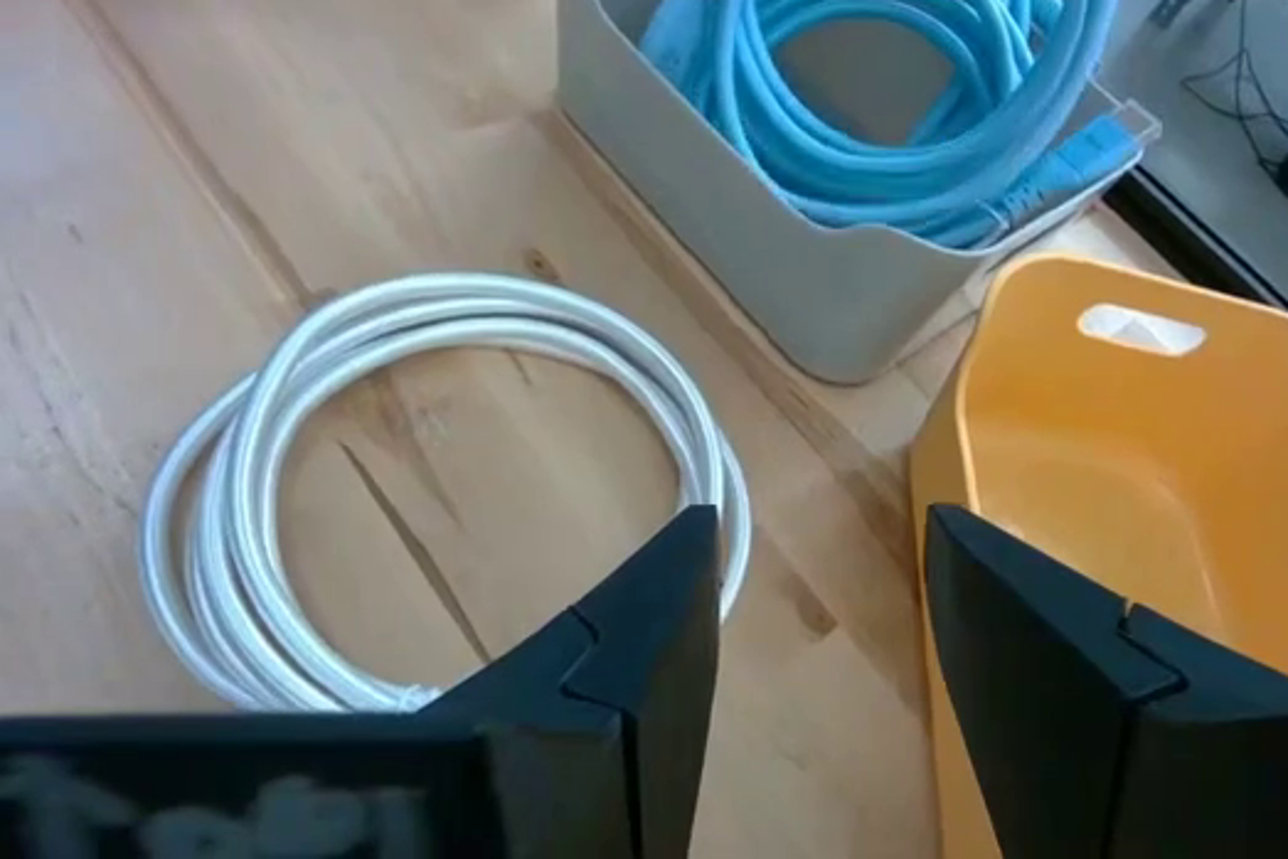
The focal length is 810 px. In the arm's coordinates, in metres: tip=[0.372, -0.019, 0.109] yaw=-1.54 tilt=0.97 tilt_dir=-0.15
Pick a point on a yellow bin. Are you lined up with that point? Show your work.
Yellow bin: pixel (1166, 431)
Spot straight below the gripper: (684, 742)
Error right in the picture ≈ 0.173 m
Error up in the picture ≈ 0.116 m
Picture right, in the arm's axes = (cos(yaw), sin(yaw)) = (cos(-1.54), sin(-1.54)) = (0.031, -1.000)
Picture up, in the arm's axes = (-sin(yaw), cos(yaw)) = (1.000, 0.031)
Move = error right × picture right + error up × picture up = 0.173 × (0.031, -1.000) + 0.116 × (1.000, 0.031) = (0.121, -0.169) m
Goal = tip + move = (0.372, -0.019) + (0.121, -0.169) = (0.493, -0.188) m
Distance to move = √(0.121² + (-0.169)²) = 0.208 m
Lined up (within 0.02 m)? 0.208 ≥ 0.02, so no
